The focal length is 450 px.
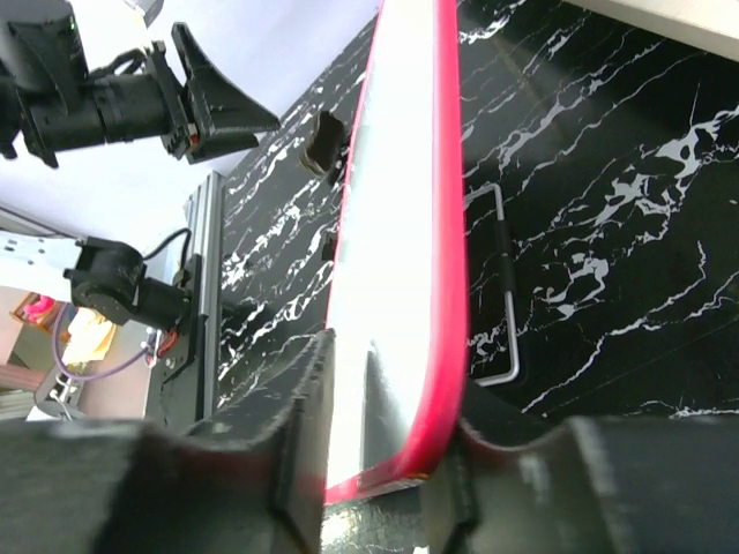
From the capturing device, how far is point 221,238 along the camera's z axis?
674mm

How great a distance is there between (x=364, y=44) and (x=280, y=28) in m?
0.146

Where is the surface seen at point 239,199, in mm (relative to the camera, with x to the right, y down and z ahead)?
(-204, -126, 686)

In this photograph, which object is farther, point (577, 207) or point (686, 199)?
point (577, 207)

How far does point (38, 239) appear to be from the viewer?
520 millimetres

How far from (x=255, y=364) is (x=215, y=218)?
335mm

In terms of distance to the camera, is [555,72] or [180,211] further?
[180,211]

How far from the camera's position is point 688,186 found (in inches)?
9.76

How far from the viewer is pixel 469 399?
8.7cm

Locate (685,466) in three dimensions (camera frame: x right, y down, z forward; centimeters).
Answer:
(2.2, 1.3, 3.1)

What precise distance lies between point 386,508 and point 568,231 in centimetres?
21.5

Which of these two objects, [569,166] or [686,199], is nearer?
[686,199]

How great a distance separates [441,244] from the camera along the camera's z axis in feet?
0.279

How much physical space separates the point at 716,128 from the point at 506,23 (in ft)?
0.784

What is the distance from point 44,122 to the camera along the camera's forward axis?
0.365 m

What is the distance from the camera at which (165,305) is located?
0.590 m

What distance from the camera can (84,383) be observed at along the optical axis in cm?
83.5
